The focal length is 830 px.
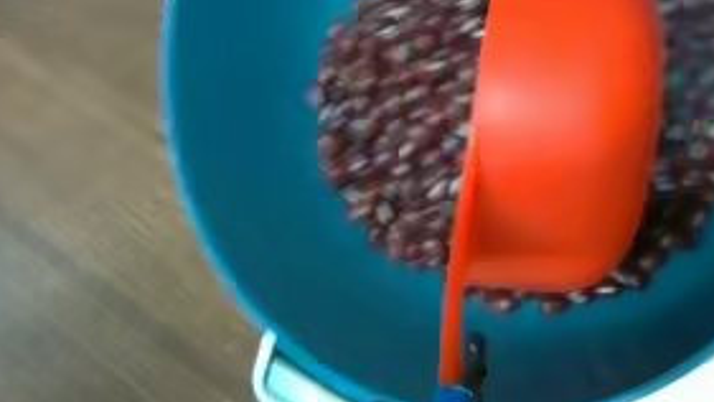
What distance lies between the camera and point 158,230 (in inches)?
14.01

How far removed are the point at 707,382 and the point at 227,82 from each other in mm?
154

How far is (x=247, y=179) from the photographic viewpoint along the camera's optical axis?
22.4 cm

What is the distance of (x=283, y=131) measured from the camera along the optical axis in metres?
0.237

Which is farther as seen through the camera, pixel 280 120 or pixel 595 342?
pixel 280 120

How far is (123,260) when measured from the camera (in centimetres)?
36.7

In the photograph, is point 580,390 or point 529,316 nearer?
point 580,390

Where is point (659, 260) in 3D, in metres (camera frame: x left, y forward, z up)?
(-0.077, 0.203, -0.015)

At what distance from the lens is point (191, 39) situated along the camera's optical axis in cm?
21.8

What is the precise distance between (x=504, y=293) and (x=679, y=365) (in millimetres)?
77

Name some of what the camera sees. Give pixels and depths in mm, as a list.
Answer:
- bowl (252, 44): 232 mm
- beans (405, 148): 223 mm
- orange cup (562, 118): 139 mm

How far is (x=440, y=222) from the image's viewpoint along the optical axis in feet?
0.721

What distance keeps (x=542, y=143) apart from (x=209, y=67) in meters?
0.111

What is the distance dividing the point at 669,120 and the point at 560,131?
0.243 ft

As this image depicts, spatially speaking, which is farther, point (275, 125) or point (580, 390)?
point (275, 125)

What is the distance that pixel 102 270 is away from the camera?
373mm

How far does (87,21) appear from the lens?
0.382m

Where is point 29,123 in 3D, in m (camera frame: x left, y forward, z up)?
(0.148, 0.401, 0.036)
